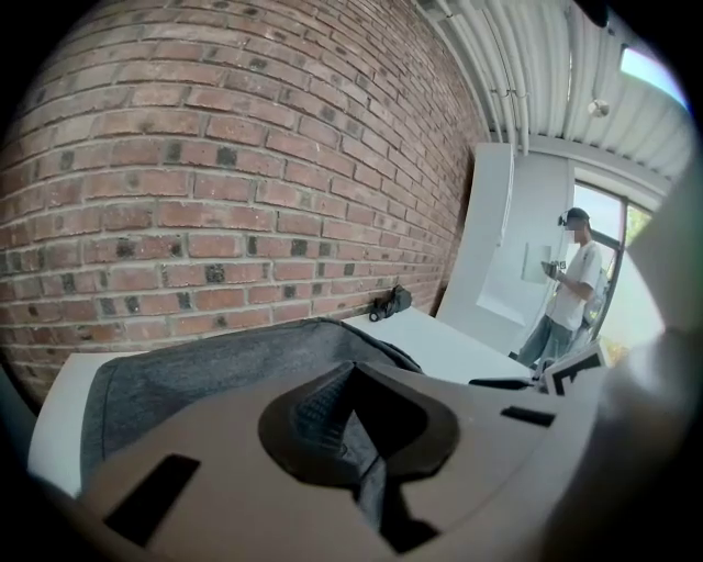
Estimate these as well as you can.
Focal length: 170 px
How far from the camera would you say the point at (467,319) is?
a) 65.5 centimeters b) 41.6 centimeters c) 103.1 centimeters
c
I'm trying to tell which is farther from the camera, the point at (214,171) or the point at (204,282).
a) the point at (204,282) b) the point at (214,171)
a
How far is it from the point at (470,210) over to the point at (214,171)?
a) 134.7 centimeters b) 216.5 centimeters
a
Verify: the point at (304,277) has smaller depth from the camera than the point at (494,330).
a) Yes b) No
a
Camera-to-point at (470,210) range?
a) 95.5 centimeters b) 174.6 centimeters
a
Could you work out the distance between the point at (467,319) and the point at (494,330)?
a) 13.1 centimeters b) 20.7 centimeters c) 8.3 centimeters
b
